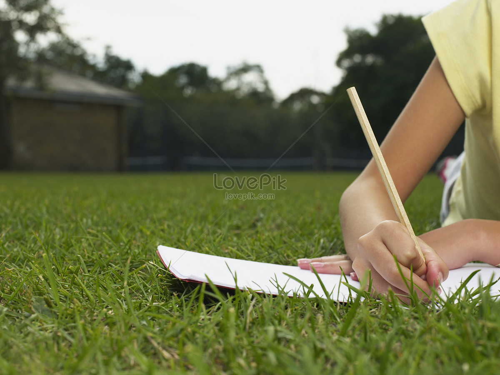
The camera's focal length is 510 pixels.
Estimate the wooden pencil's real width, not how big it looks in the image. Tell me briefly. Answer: In reality, the wooden pencil is 0.7 centimeters wide.
